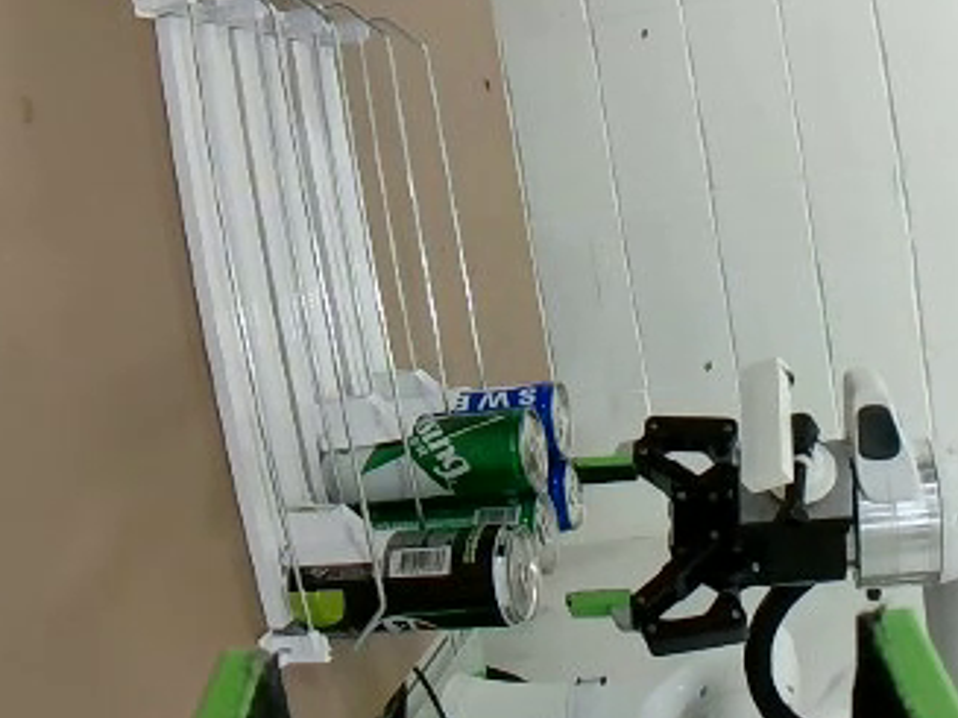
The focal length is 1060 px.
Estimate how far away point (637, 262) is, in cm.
210.2
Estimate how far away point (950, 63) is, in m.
1.949
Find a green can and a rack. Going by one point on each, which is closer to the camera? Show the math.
Green can: pixel (452, 455), depth ≈ 61.3 cm
Rack: pixel (317, 186), depth ≈ 68.5 cm
Comparison: 61.3 < 68.5
Answer: green can
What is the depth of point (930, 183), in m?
1.985
